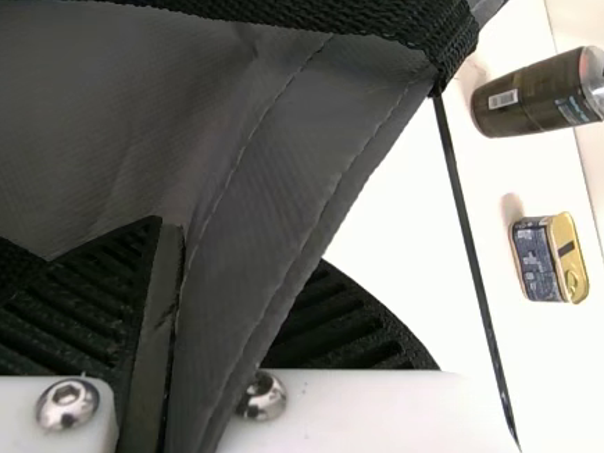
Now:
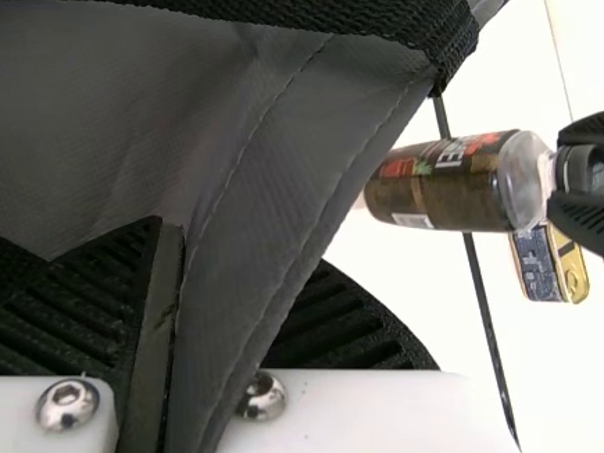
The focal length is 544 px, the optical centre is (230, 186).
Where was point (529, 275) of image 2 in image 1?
[529, 275]
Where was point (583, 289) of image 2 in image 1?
[583, 289]
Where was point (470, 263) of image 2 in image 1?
[469, 262]
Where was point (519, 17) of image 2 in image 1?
[521, 16]
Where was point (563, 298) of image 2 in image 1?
[562, 298]
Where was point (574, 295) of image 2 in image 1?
[573, 295]
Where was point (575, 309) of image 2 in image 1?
[575, 309]
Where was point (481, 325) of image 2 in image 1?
[480, 325]
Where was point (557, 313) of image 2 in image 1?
[557, 313]
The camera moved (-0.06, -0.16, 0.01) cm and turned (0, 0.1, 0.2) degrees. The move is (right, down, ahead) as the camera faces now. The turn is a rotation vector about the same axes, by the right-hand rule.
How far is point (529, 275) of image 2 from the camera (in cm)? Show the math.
Same point in image 1: (529, 275)
Lens distortion: small
Without the rotation = (529, 275) rotated by (0, -0.1, -0.2) degrees = (528, 274)
Disparity in x = 528 − 529 = -1 px, too small to triangulate
Depth by eye ≈ 59.4 cm
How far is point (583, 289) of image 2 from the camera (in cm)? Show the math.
Same point in image 1: (583, 289)
Lens distortion: small
Without the rotation = (583, 289) rotated by (0, -0.1, -0.2) degrees = (582, 288)
Disparity in x = 582 − 583 = -1 px, too small to triangulate
Depth by eye ≈ 59.4 cm
